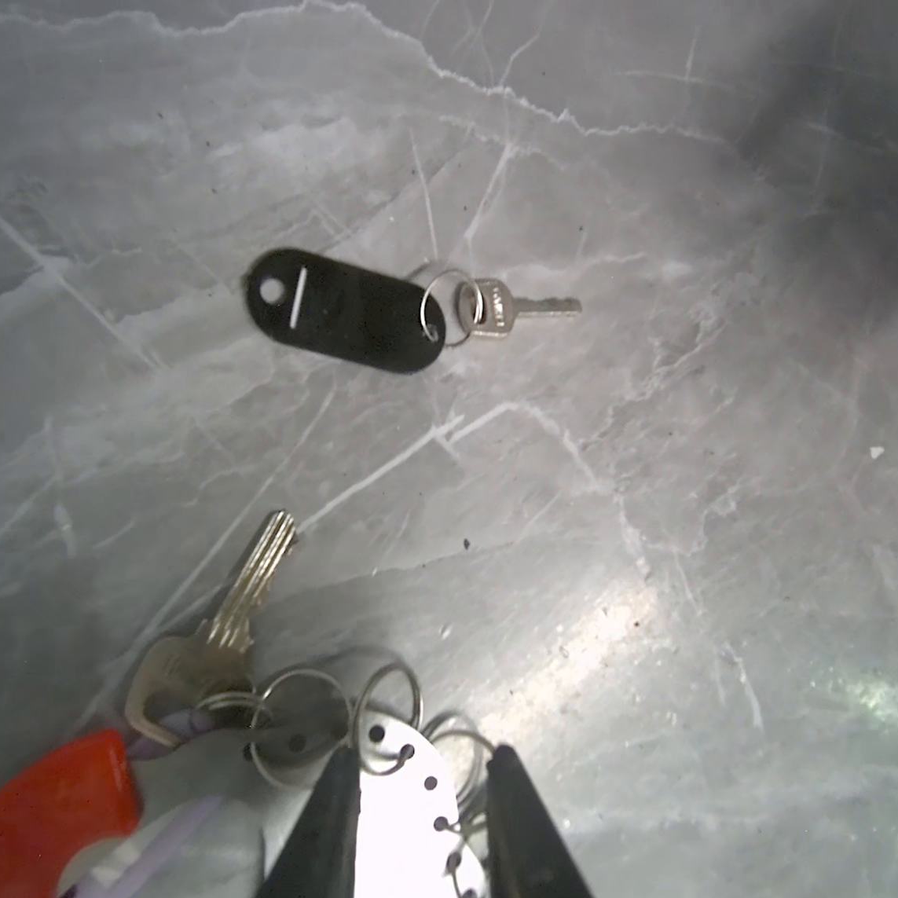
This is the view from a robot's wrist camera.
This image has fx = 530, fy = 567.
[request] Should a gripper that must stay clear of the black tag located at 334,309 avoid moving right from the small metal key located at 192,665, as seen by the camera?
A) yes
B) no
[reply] A
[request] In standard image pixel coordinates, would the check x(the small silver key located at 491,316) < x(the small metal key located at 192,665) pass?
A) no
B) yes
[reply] A
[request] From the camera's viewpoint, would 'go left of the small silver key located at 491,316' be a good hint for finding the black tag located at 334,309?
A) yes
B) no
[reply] A
